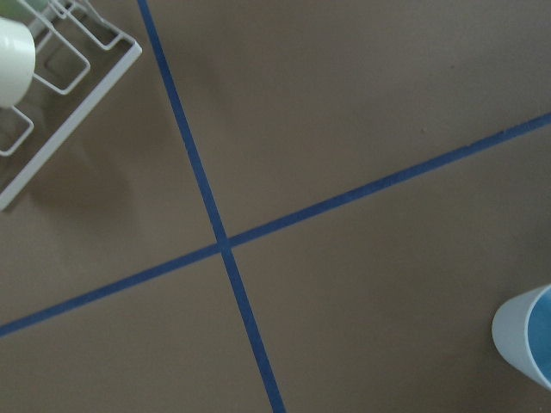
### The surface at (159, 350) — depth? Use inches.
It's roughly 13.6 in from the lens.

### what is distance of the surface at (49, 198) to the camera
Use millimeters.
It's roughly 397 mm from the lens.

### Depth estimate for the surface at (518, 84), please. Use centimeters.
Estimated at 35.7 cm.

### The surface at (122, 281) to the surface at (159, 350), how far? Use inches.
Somewhere around 2.8 in.

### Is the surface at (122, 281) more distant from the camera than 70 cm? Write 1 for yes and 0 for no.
0

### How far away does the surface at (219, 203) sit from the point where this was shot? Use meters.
It's 0.370 m away.

